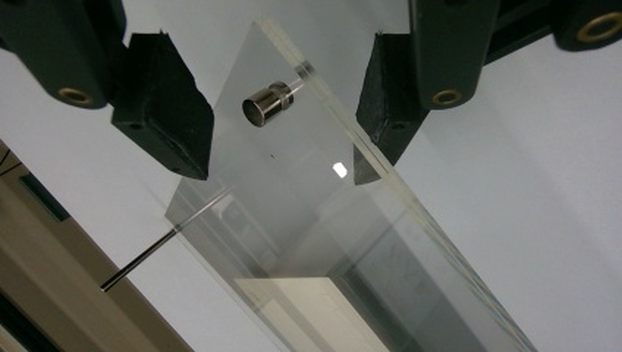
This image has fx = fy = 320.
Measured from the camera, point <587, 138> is 11.5 cm away.
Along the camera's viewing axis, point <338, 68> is 14.7 cm out.
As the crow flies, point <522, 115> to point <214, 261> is 23.5 cm.
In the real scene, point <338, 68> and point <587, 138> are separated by 10.0 cm, point to point.
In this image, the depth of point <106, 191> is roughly 30.5 cm.
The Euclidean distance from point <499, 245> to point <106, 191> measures 32.6 cm.
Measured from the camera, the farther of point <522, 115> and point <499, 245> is point <499, 245>.
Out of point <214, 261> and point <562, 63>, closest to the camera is point <562, 63>.
